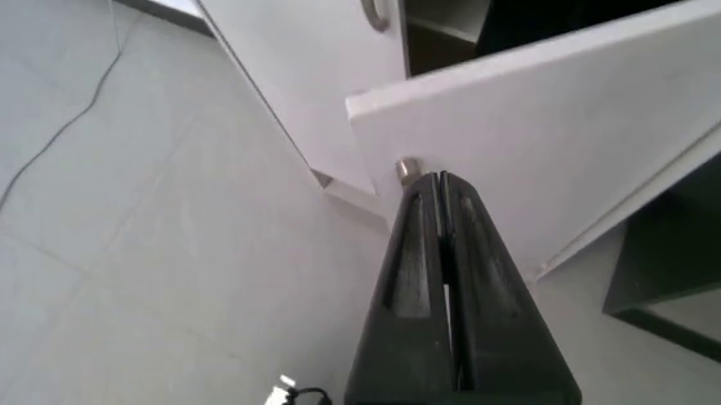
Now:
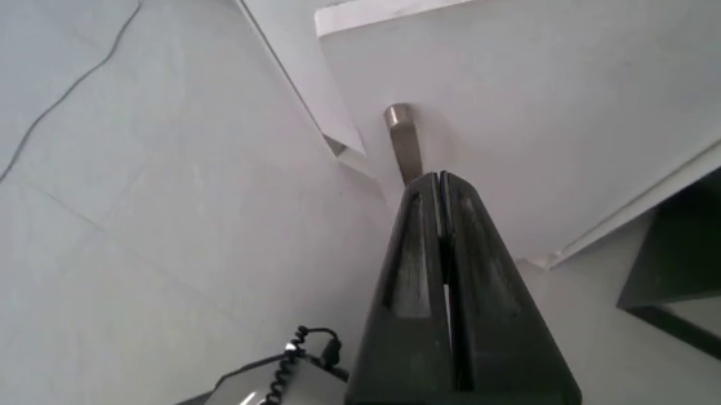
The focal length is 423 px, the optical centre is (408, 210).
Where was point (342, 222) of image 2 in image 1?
[336, 253]
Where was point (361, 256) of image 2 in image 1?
[357, 285]
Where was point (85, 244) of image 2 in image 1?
[76, 293]
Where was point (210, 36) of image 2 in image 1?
[194, 80]
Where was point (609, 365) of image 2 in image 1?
[605, 373]
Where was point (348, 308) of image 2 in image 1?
[348, 338]
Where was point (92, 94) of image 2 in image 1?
[76, 143]
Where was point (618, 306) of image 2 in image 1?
[604, 311]
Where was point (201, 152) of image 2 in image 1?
[191, 194]
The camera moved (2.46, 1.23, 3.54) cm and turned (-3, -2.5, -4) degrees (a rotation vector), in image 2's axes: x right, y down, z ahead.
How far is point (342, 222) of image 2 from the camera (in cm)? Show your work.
Match in image 1: (336, 253)
Lens distortion: small
Without the rotation = (336, 253) rotated by (3, 2.5, 4) degrees = (353, 226)
Shift in x = 353 - 342 = 11 px
Pixels from centre = 353 - 408 = -55 px
Depth = (focal length × move right - pixels from centre × move ahead) / shift = (423 × 2.46 - (-55) × 3.54) / 11 = (1040.58 - (-194.7)) / 11 = 1235.28 / 11 = 112.3 cm
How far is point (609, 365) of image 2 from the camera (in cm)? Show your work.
Match in image 1: (605, 373)
Lens distortion: small
Without the rotation = (605, 373) rotated by (3, 2.5, 4) degrees = (613, 365)
Shift in x = 613 - 609 = 4 px, too small to triangulate
Depth ≈ 94.0 cm
